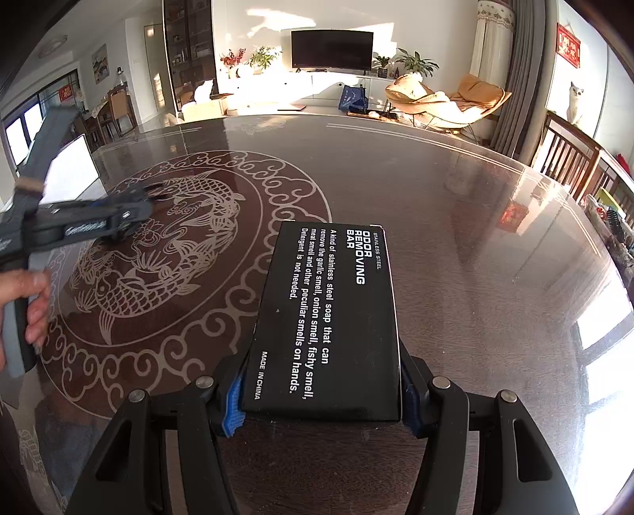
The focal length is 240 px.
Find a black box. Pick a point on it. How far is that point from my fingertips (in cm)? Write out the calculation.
Where the fingertips would meet: pixel (323, 339), depth ≈ 12.9 cm
Black box: pixel (324, 347), depth ≈ 9.2 cm
Ahead = object depth - fingertip depth = 9.2 - 12.9 = -3.7 cm
Right of the fingertips ≈ 0.0 cm
Down from the fingertips ≈ -0.7 cm
Distance = √(ahead² + right² + down²) = √((-3.7)² + 0.0² + (-0.7)²) = 3.8 cm
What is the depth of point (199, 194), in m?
0.224
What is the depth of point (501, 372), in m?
0.111
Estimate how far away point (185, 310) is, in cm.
14.0
